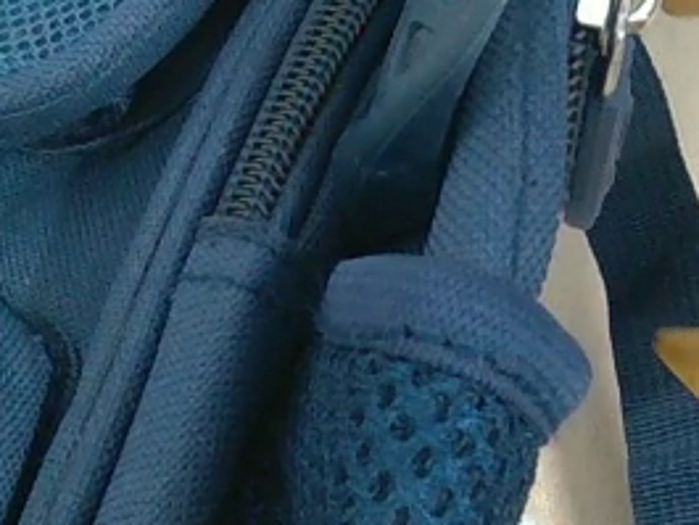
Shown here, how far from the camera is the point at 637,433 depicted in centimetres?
21.8

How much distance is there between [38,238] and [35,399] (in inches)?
0.93

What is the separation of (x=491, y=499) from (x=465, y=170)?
3.0 centimetres

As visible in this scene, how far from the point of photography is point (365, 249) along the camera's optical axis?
11.2 centimetres

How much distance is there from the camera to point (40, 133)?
0.131m

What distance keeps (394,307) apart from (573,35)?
0.035m

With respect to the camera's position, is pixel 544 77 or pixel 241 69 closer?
pixel 544 77

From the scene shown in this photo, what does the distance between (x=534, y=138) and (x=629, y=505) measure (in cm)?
16.5

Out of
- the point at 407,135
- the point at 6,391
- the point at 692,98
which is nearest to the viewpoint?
the point at 407,135

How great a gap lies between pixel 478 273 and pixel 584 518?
16.9cm

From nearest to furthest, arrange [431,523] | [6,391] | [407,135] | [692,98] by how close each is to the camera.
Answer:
[431,523] < [407,135] < [6,391] < [692,98]

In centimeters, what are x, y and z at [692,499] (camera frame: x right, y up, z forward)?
(7.2, -5.0, 21.4)

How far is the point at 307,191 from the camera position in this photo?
112mm

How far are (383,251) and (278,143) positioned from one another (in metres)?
0.017

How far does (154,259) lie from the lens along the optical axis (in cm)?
11.5

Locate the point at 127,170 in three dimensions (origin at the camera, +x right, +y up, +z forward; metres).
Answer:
(-0.030, 0.012, 0.140)

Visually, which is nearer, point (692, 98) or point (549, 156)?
point (549, 156)

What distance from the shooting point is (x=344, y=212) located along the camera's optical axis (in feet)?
0.363

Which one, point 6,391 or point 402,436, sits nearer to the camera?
point 402,436

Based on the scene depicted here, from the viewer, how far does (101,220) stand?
0.458 feet

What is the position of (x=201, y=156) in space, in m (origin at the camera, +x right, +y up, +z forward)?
(-0.017, 0.012, 0.117)

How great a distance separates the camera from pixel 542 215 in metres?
0.091

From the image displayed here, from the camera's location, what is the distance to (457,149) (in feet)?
0.311
